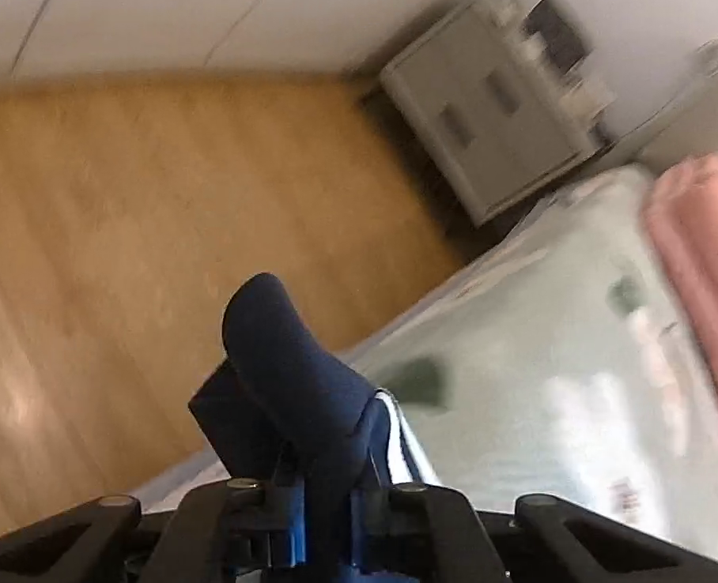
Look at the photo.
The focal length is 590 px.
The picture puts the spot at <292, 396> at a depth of 12.4 centimeters.
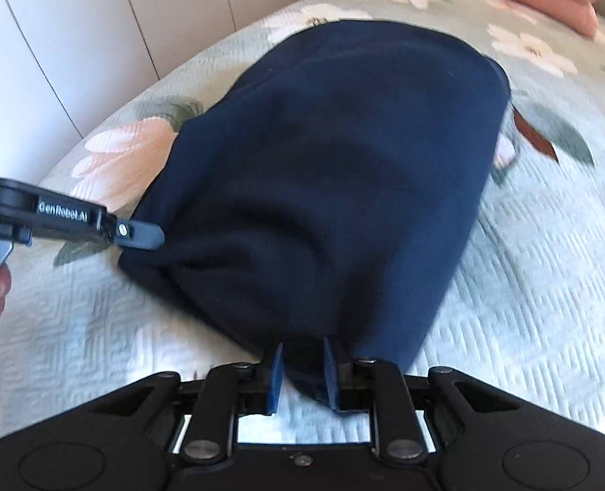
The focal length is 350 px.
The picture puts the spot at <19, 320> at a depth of 23.5 centimeters.
